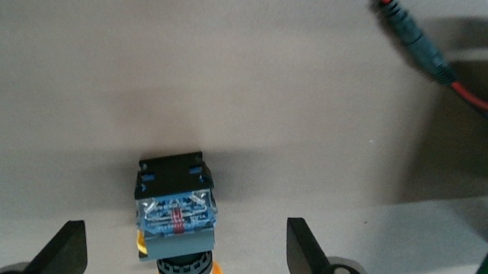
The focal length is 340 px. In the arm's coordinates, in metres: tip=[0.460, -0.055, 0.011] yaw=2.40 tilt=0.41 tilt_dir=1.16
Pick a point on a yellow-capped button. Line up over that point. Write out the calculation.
Yellow-capped button: pixel (176, 222)
Where the gripper would land: (188, 226)
Error right in the picture ≈ -0.005 m
Error up in the picture ≈ 0.009 m
Picture right, in the arm's axes = (cos(yaw), sin(yaw)) = (cos(2.40), sin(2.40)) = (-0.737, 0.675)
Picture up, in the arm's axes = (-sin(yaw), cos(yaw)) = (-0.675, -0.737)
Move = error right × picture right + error up × picture up = -0.005 × (-0.737, 0.675) + 0.009 × (-0.675, -0.737) = (-0.002, -0.010) m
Target = tip + move = (0.460, -0.055) + (-0.002, -0.010) = (0.458, -0.065) m
Distance to move = √((-0.002)² + (-0.010)²) = 0.010 m
Lined up already (within 0.02 m)? 0.010 < 0.02, so yes
